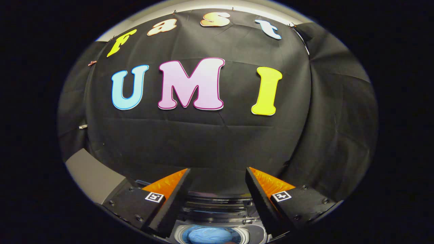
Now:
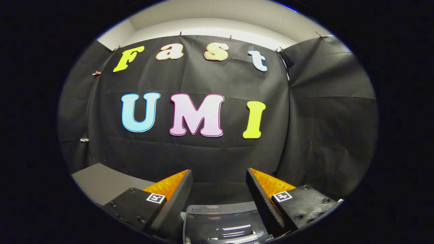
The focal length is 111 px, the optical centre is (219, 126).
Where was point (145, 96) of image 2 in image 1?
[133, 70]
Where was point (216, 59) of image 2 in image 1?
[215, 25]
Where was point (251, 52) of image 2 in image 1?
[258, 21]
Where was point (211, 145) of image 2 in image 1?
[208, 122]
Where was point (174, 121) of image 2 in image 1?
[163, 93]
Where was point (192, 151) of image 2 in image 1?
[185, 129]
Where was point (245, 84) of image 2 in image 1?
[254, 48]
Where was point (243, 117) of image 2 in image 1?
[252, 86]
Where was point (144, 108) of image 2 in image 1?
[132, 83]
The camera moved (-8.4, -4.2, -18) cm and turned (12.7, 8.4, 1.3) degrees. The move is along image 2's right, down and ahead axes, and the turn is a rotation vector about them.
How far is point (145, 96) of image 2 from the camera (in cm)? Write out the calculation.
Same point in image 1: (133, 70)
Lens distortion: too large to triangulate
Depth by eye ~ 60.5 cm
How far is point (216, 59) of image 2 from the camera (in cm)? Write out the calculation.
Same point in image 1: (215, 25)
Lens distortion: too large to triangulate
Depth by eye ~ 71.3 cm
